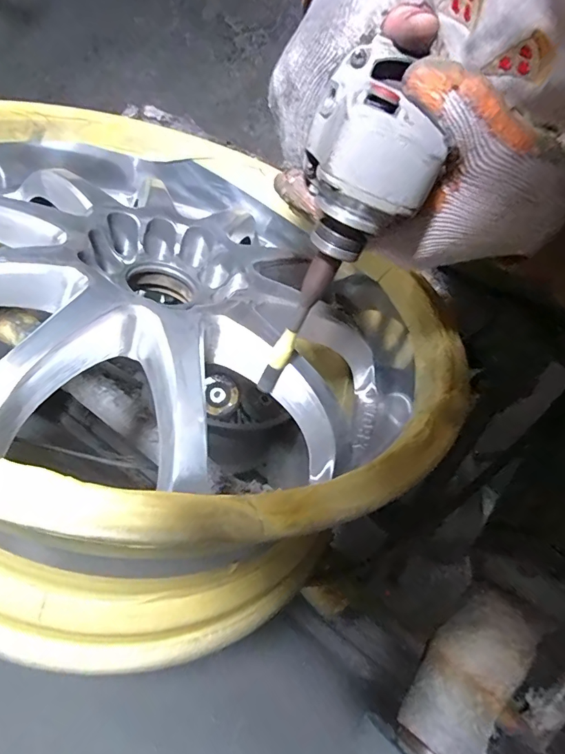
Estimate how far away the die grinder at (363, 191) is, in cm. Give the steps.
Opposite edges: (414, 59), (267, 393)
Real size ≈ 21.2 cm
Apparent size = √((414 − 267)² + (393 − 59)²) = 365 px
Focal length ≈ 430 px
Distance from the camera = focal length × real size ÷ apparent size = 430 × 21.2 ÷ 365 = 25.0 cm
